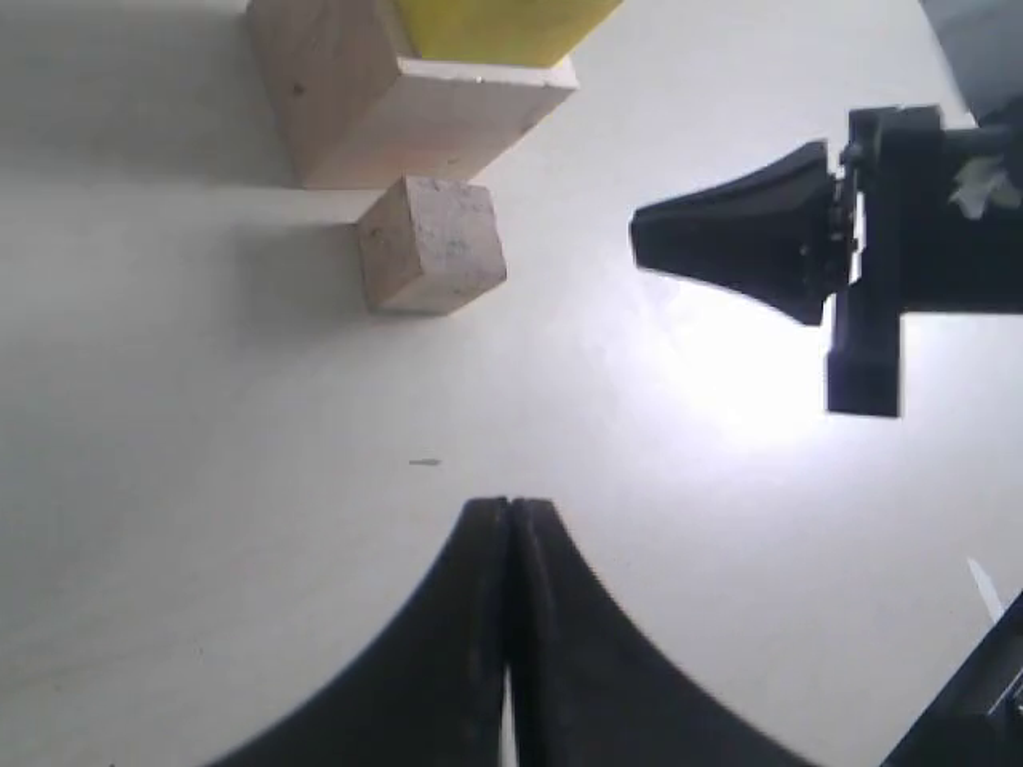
Side to side, the width of the smallest cube at (432, 251) is about 2.1 in.
The distance from the camera to the largest cube at (371, 115) is 10.3 in.
